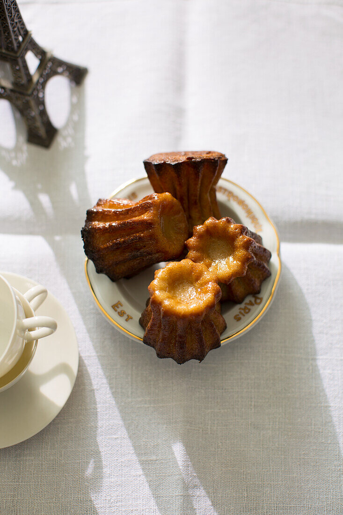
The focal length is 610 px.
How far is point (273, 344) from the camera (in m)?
0.379
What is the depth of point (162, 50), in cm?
45.2
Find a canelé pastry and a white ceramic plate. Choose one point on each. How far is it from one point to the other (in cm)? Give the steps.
Canelé pastry: at (133, 234), depth: about 35.3 cm
White ceramic plate: at (136, 288), depth: about 37.7 cm
Gap in the image plane: about 3.3 cm
Depth gap = 37.7 - 35.3 = 2.4 cm
Straight-line distance = sqrt(gap in the image plane^2 + depth gap^2) = sqrt(3.3^2 + 2.4^2) = 4.1 cm
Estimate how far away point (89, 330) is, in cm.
38.1
